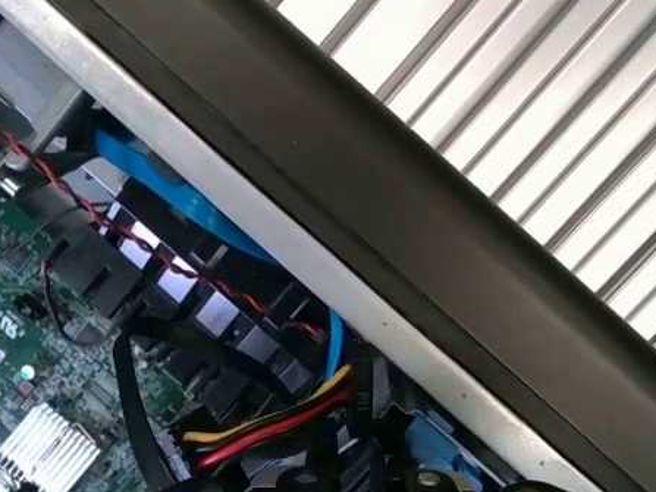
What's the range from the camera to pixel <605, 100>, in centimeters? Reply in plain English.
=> The range from the camera to pixel <605, 100> is 31.0 cm.
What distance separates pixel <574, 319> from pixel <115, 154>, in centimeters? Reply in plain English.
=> Pixel <574, 319> and pixel <115, 154> are 13.8 cm apart.
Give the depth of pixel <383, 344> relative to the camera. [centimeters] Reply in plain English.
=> Pixel <383, 344> lies at roughly 15.3 cm from the camera.
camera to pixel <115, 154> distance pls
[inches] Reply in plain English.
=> Looking through the camera, pixel <115, 154> is about 6.8 in away.
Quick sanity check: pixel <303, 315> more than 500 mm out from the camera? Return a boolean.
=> false
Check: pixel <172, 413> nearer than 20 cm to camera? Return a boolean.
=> false
